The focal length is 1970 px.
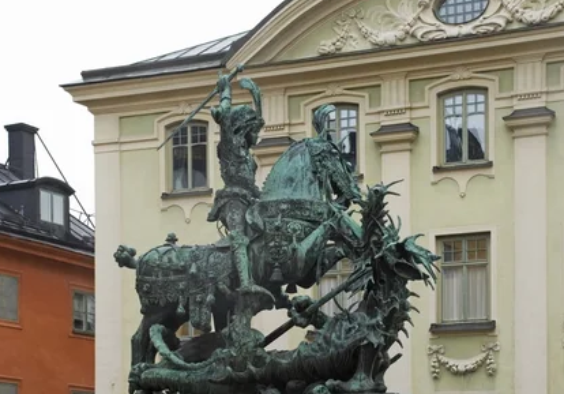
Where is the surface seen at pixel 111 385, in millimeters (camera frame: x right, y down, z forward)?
(-3610, 3971, 41722)

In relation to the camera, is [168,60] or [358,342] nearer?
[358,342]

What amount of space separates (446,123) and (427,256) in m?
18.2

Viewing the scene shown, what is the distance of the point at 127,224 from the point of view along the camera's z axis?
1679 inches

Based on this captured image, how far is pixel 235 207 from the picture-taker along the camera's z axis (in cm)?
2182

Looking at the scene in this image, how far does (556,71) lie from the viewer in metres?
38.2

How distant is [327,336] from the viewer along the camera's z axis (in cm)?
2096

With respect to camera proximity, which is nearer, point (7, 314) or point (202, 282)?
point (202, 282)

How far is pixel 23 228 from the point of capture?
4930cm

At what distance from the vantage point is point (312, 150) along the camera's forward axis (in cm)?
2195

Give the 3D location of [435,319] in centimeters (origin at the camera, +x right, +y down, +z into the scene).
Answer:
(299, 239, 3840)

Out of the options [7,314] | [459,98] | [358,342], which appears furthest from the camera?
[7,314]

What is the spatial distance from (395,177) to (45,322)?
1338 cm

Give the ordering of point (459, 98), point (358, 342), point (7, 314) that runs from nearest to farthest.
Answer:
point (358, 342)
point (459, 98)
point (7, 314)

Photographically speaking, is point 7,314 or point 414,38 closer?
point 414,38

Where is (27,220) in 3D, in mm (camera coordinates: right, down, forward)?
(-6473, 590, 50395)

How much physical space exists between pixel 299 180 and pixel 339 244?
86 cm

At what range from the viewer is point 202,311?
854 inches

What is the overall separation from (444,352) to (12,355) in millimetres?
13883

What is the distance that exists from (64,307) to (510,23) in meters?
16.5

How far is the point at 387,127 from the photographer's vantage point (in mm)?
39680

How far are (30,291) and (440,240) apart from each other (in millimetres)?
13859

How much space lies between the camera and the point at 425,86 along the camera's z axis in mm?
39506
